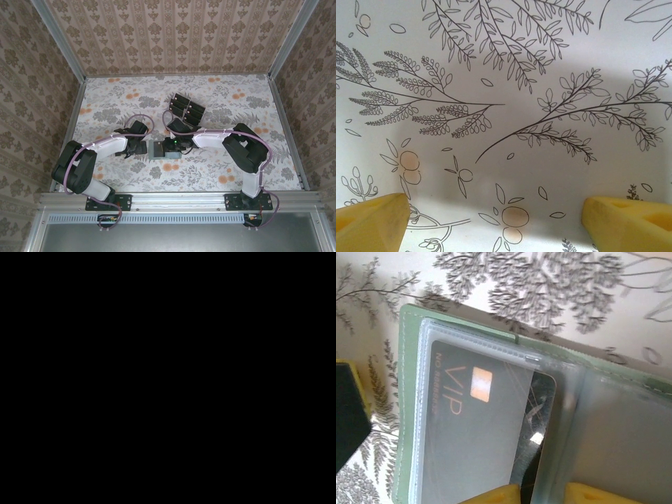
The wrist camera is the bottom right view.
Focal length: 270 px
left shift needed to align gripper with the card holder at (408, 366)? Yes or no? yes
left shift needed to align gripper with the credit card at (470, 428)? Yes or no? yes
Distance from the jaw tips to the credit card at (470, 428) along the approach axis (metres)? About 0.025 metres along the axis.
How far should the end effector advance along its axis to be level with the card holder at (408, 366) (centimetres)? Approximately 5.4 centimetres.
